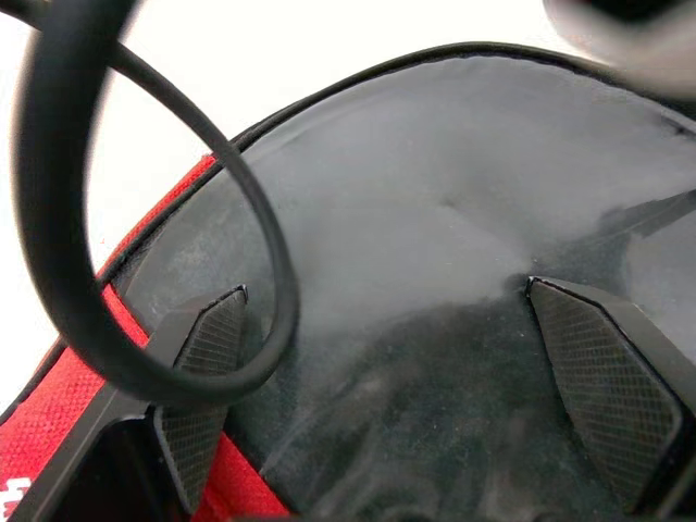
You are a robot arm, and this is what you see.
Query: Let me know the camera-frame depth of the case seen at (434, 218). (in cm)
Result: ~11.4cm.
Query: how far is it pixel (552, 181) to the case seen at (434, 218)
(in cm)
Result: ~3.3cm.
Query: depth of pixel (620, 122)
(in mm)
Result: ~119mm.
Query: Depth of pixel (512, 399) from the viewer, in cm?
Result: ~9.1cm.
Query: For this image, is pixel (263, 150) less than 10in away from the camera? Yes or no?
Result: Yes.
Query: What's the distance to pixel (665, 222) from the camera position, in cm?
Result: ~10.7cm.
